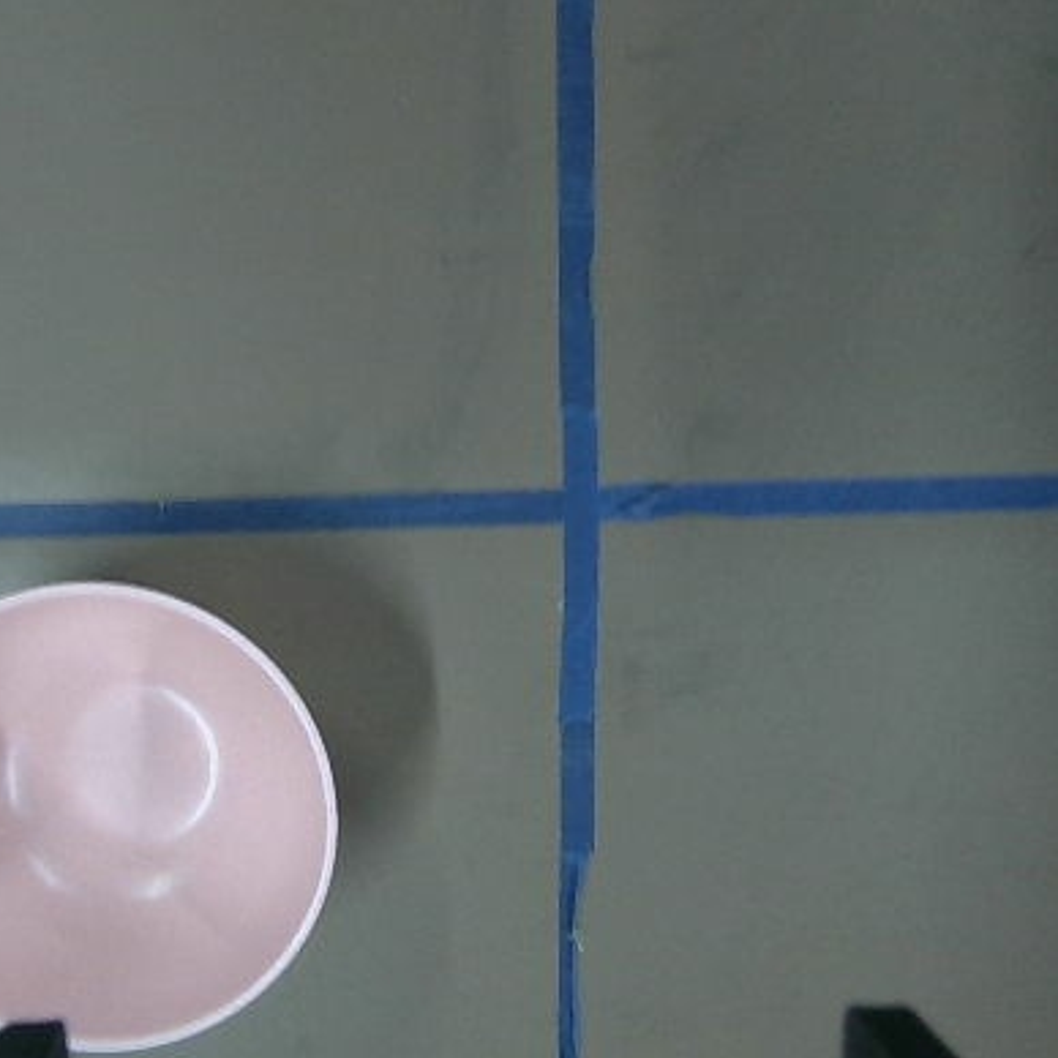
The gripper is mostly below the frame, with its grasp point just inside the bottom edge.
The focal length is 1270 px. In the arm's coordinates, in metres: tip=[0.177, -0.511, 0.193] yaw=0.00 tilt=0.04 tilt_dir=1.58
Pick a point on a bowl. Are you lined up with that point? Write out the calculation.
Bowl: at (96, 813)
Where the gripper would land: (403, 740)
Offset right in the picture: about -0.088 m
Offset up in the picture: about -0.018 m
Picture right, in the arm's axes = (cos(yaw), sin(yaw)) = (cos(0.00), sin(0.00)) = (1.000, 0.000)
Picture up, in the arm's axes = (-sin(yaw), cos(yaw)) = (0.000, 1.000)
Move = offset right * picture right + offset up * picture up = -0.088 * (1.000, 0.000) + (-0.018) * (0.000, 1.000) = (-0.088, -0.018) m
New position = tip + move = (0.177, -0.511) + (-0.088, -0.018) = (0.089, -0.529) m
Length of the move = sqrt((-0.088)^2 + (-0.018)^2) = 0.090 m
Lined up (within 0.02 m)? 0.090 >= 0.02, so no
